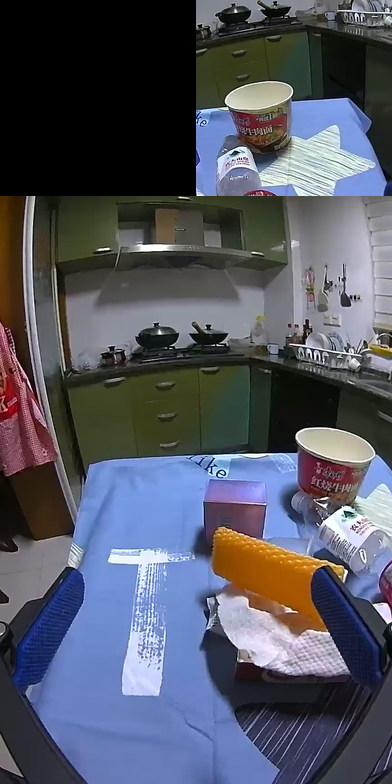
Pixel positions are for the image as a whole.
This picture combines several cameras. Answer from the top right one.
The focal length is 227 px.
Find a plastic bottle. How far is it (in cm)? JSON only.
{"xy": [237, 171], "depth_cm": 30.9}
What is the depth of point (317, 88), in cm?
203.7
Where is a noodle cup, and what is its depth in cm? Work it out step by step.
Pixel: (260, 117)
Opposite edges: (231, 116), (290, 116)
Span in pixels = 290 − 231 = 59 px
Actual span ≈ 11.1 cm
Distance from the camera = focal length × actual span ÷ span in pixels = 227 × 11.1 ÷ 59 = 42.7 cm
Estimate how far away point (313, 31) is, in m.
1.789
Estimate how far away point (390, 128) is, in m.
1.127
